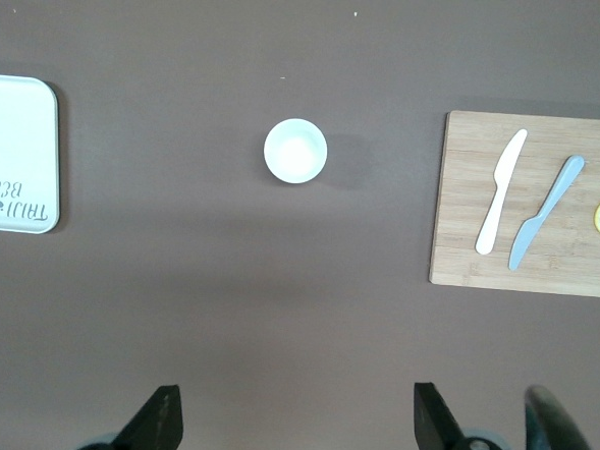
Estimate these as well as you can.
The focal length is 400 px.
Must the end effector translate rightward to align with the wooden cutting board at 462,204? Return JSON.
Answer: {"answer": true}
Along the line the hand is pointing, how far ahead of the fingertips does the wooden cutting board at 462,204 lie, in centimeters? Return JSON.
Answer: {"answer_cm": 38.6}
